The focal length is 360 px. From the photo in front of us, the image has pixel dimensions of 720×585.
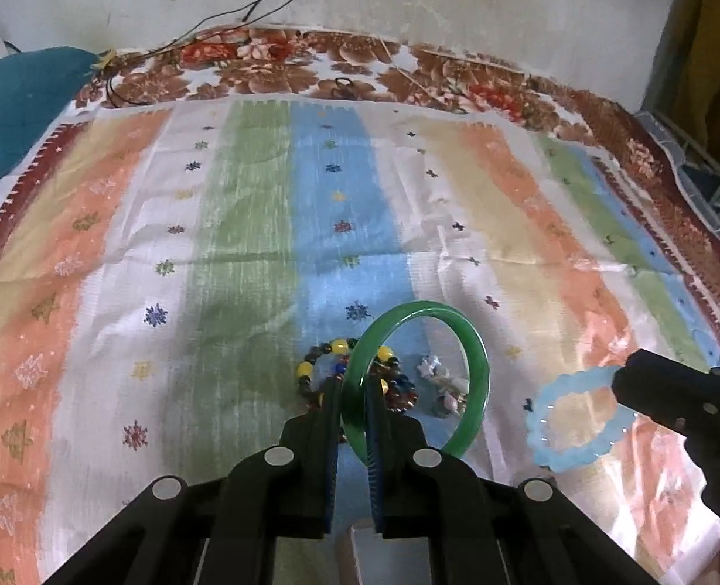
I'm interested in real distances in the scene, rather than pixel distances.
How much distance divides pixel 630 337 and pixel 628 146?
31.08 inches

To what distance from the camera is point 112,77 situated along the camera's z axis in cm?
56.4

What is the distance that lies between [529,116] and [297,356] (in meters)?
0.802

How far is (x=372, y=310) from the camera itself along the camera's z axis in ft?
1.107

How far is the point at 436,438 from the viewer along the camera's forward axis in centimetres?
26.7

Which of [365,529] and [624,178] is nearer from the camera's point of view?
[365,529]

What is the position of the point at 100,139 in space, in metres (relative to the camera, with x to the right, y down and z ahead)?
(-0.439, -0.266, 0.455)

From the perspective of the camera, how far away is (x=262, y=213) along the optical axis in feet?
1.297

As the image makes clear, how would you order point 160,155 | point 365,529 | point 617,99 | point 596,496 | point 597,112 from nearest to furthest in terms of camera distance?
1. point 365,529
2. point 596,496
3. point 160,155
4. point 597,112
5. point 617,99

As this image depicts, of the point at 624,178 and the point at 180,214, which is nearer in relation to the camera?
the point at 180,214

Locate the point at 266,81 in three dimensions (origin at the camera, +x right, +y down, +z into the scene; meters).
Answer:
(-0.189, -0.434, 0.629)

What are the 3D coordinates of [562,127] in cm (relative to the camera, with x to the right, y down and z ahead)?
(52.2, -42.7, 75.3)

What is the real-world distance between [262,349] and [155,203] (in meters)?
0.241

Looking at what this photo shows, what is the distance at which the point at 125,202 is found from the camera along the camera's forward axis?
36.9 centimetres

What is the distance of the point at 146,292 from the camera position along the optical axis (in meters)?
0.301

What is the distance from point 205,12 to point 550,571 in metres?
1.015

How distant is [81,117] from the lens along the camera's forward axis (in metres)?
0.497

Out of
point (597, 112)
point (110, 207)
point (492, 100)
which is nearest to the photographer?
point (110, 207)

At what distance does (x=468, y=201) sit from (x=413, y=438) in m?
0.439

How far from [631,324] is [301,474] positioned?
0.500 m

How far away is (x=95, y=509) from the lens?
17.1 centimetres

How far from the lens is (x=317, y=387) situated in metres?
0.282

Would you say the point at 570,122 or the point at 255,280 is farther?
the point at 570,122
